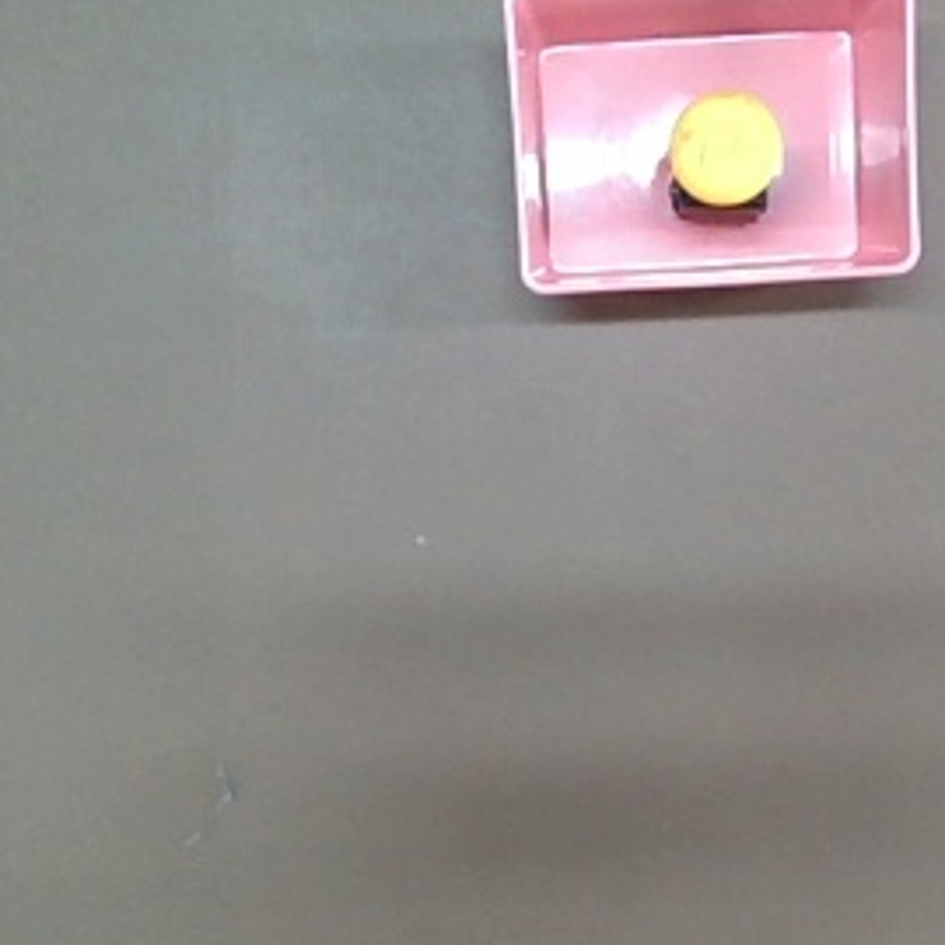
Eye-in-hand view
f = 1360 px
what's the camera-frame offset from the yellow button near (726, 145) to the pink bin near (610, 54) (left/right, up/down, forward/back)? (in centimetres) left: 3.9 cm; up: 6.0 cm; forward: 7.1 cm
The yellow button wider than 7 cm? no
